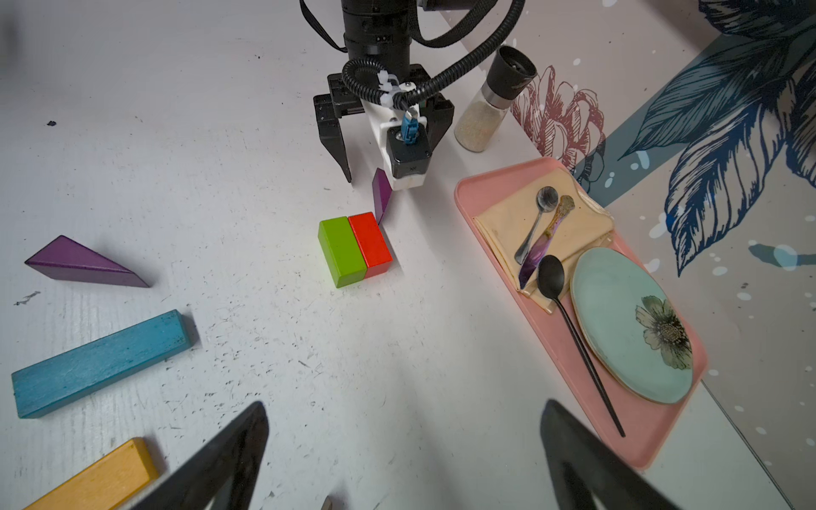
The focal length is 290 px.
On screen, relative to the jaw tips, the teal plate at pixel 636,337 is higher.
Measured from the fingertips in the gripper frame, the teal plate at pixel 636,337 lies 314 mm to the right, 185 mm down and 244 mm forward.
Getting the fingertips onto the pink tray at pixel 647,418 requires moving 292 mm to the right, 237 mm down and 167 mm forward.
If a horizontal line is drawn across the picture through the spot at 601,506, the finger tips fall above it.
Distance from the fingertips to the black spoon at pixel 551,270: 345 mm.
